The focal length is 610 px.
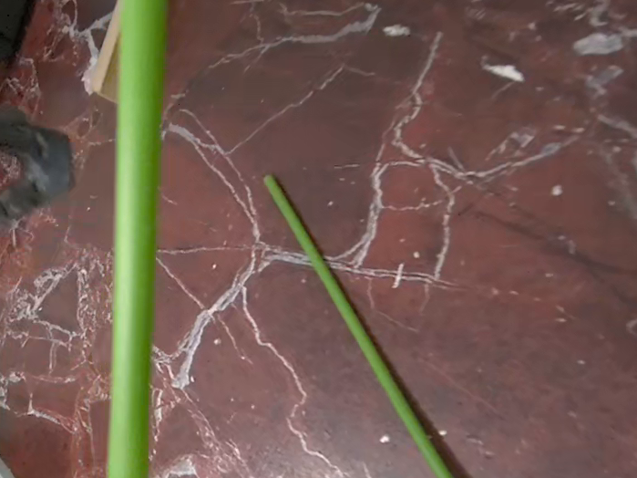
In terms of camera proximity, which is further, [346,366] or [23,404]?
[23,404]

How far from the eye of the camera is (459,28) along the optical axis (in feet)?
0.93

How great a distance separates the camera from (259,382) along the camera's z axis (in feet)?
0.96

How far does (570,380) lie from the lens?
240 millimetres

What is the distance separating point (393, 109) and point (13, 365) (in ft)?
0.94

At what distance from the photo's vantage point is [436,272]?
26.7cm

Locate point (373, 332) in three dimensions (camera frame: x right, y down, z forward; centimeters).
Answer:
(1.9, 3.6, 27.3)

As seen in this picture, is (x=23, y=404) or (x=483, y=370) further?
(x=23, y=404)

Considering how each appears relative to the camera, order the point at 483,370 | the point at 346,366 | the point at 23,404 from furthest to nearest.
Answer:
the point at 23,404 → the point at 346,366 → the point at 483,370

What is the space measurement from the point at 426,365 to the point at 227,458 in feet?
0.33

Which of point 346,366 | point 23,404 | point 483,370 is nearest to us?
point 483,370

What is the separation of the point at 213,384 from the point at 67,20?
0.28m

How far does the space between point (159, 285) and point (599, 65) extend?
0.21 m

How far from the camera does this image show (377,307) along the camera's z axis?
0.900 ft

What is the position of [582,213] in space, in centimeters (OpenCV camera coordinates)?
(8.2, -0.6, 25.0)

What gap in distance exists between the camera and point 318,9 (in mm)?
318

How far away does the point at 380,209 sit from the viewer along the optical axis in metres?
0.28

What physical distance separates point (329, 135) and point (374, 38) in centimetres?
4.2

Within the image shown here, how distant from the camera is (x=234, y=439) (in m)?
0.29

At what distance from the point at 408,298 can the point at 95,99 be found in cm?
24.4

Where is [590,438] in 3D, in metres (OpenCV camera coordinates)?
(0.081, 0.061, 0.234)

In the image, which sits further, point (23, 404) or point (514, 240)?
point (23, 404)

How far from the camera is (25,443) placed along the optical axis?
1.196 feet
